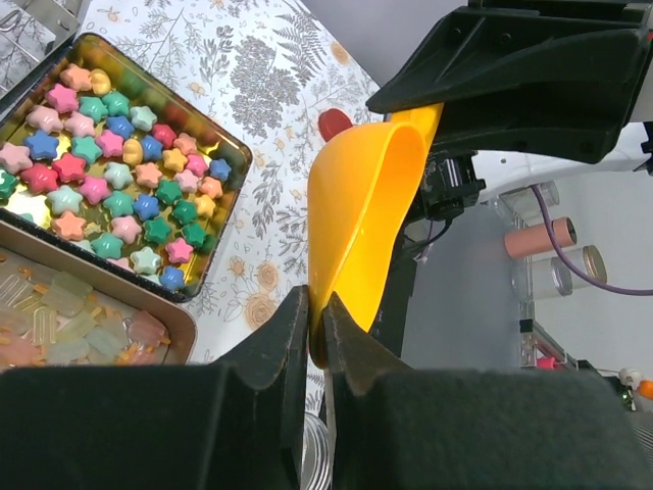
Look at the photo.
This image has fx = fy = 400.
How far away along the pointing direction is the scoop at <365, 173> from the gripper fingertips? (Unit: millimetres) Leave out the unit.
32
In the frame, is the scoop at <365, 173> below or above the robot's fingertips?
Above
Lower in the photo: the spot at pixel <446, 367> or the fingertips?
The spot at pixel <446, 367>
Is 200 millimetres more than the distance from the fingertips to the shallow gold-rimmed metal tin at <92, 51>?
No
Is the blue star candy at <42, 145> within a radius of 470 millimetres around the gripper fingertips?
Yes
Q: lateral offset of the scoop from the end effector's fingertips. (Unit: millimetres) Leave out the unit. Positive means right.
+18
